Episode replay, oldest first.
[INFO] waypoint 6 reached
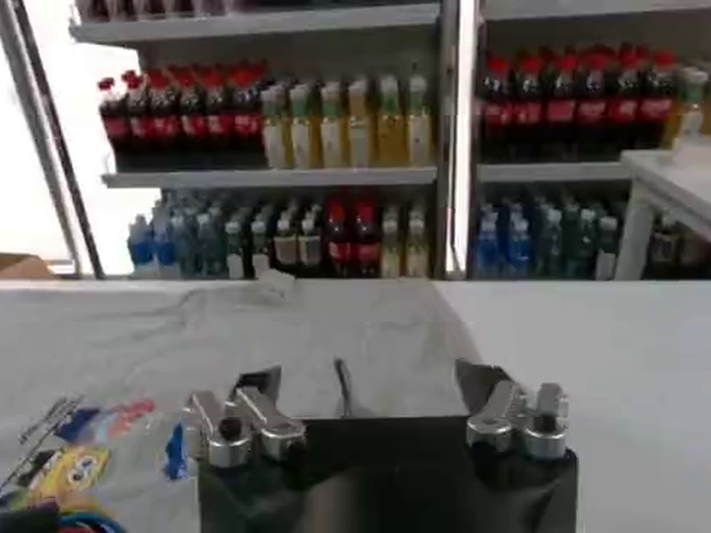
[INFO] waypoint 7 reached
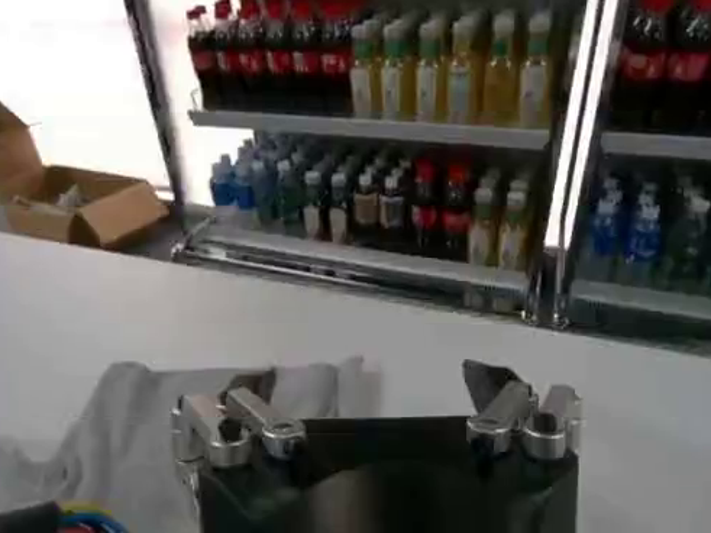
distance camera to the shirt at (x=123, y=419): 11.4 inches.
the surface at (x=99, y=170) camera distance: 96.5 inches.
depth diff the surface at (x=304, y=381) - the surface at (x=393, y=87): -28.9 inches.
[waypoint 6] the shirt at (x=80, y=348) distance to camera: 16.4 inches.
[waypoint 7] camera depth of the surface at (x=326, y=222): 50.1 inches.
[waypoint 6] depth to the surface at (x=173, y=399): 13.8 inches.
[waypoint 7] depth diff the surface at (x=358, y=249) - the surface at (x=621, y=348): 35.7 inches.
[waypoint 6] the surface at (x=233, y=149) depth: 49.5 inches.
